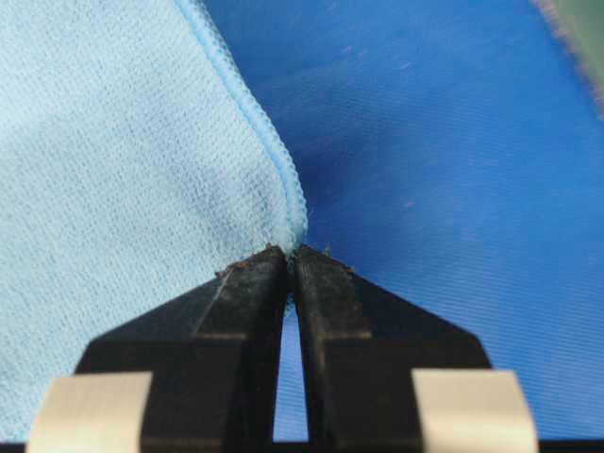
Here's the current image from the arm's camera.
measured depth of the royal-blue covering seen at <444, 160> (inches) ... 8
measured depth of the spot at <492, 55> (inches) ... 8
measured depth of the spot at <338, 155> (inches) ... 8
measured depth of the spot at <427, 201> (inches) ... 8
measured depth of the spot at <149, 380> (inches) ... 3
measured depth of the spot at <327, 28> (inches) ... 8
